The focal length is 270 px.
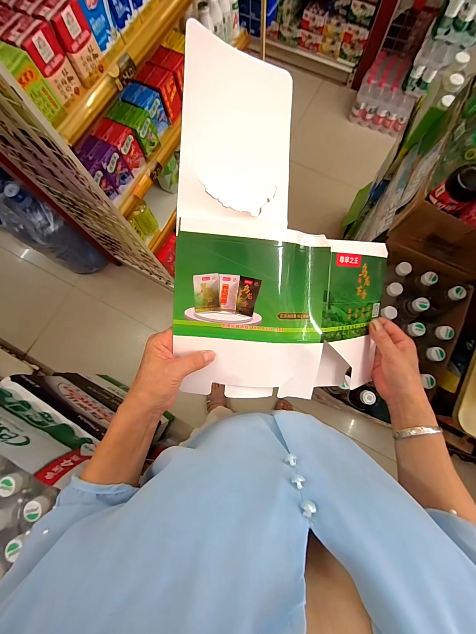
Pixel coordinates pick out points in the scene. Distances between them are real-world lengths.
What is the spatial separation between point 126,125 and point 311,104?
1.597 meters

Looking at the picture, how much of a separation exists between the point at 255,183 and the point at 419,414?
0.357 meters

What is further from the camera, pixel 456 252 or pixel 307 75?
pixel 307 75

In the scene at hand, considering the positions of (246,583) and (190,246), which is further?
(190,246)

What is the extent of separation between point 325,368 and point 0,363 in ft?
4.656

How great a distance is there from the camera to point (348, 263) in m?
0.336

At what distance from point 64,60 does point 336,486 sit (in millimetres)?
761

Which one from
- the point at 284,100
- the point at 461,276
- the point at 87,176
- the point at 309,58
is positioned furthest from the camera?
the point at 309,58

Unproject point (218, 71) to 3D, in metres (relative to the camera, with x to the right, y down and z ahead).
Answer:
(-0.020, -0.256, 0.282)

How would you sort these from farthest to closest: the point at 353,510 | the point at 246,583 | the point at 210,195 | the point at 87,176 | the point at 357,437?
the point at 357,437, the point at 87,176, the point at 210,195, the point at 353,510, the point at 246,583

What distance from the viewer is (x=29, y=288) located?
1.409 metres

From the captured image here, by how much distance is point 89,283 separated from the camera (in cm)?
143.6

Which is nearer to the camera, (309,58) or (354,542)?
(354,542)

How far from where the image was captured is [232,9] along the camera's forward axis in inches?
32.04

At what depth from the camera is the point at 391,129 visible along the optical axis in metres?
1.534

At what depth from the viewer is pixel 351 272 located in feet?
1.132

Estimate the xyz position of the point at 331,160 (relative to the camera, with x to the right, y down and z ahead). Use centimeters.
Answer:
(66.8, -111.6, 193.0)

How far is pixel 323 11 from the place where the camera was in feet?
4.554

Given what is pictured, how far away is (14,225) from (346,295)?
1.235m

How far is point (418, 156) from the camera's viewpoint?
696 millimetres

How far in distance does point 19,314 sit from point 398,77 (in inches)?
88.43

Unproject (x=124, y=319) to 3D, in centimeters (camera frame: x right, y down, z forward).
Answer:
(-58.0, 1.3, 138.8)

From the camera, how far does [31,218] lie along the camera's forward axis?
3.366ft
